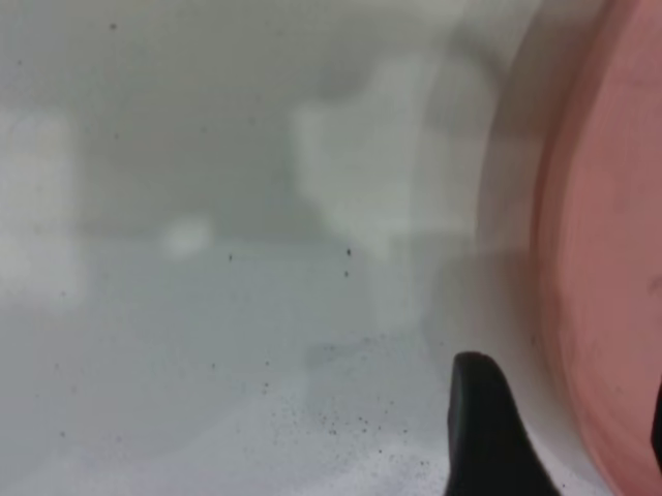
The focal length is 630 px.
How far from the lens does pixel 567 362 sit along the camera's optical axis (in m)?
0.177

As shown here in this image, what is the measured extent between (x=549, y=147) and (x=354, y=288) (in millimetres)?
62

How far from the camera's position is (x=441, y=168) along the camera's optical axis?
15.8 cm

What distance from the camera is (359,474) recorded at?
170 mm

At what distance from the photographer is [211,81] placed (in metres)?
0.137

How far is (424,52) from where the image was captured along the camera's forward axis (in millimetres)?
150

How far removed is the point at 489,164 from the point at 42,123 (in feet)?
0.339

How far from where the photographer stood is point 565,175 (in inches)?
6.40

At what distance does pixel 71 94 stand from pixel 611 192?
131 millimetres

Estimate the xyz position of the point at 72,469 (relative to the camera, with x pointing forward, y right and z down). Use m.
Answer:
(0.146, -0.061, 0.049)

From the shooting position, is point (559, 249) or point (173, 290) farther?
point (559, 249)

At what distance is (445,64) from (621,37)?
0.045 m

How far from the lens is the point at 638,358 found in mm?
184

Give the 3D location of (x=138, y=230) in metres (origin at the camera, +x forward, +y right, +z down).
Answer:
(0.139, -0.044, -0.005)

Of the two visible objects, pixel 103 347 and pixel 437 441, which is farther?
pixel 437 441

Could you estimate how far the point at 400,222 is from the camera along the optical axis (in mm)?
158

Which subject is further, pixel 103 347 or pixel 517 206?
pixel 517 206

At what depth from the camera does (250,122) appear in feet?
0.464

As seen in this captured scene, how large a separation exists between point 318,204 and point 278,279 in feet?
0.067

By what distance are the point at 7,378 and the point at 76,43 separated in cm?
7.2

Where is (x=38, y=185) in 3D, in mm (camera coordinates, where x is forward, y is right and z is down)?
(131, -61, -14)
